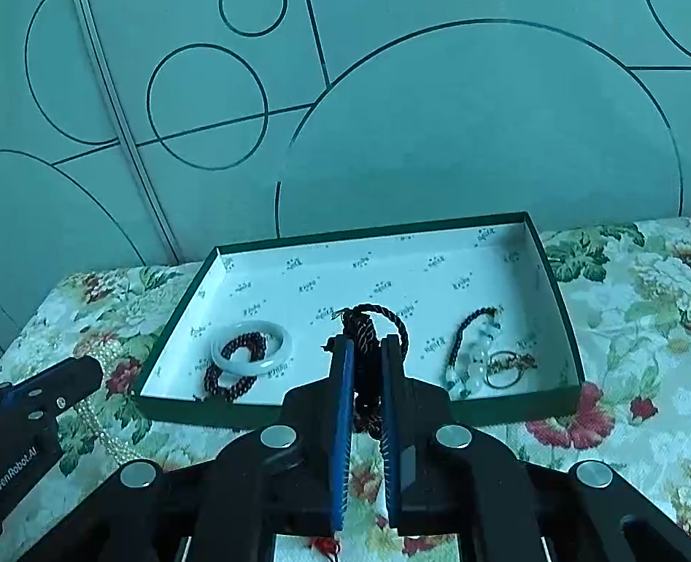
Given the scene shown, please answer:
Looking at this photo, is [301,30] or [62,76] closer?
[301,30]

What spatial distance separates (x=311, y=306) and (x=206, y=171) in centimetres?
21.4

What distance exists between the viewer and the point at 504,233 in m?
0.416

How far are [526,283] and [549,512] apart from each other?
33.6 cm

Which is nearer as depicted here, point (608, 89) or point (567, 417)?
point (567, 417)

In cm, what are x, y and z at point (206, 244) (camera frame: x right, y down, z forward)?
(-18.1, -4.5, 56.8)

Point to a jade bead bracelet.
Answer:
(473, 348)

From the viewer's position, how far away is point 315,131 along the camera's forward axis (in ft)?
1.478

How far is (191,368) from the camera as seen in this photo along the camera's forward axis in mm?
383

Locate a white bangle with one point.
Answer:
(251, 344)

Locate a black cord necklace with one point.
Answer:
[368, 330]

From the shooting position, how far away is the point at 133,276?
1.769 ft

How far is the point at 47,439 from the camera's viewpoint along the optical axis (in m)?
0.121

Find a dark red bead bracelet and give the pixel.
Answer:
(233, 388)

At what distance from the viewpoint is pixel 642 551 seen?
0.052 meters

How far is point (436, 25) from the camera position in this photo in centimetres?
36.4

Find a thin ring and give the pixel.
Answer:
(506, 370)

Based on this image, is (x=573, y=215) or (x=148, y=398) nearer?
(x=148, y=398)

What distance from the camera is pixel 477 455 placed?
0.074 meters

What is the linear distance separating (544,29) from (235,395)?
42.7 centimetres

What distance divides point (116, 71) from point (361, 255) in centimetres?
35.5

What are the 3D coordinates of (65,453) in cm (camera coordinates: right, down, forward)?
(-25.4, 16.2, 33.0)
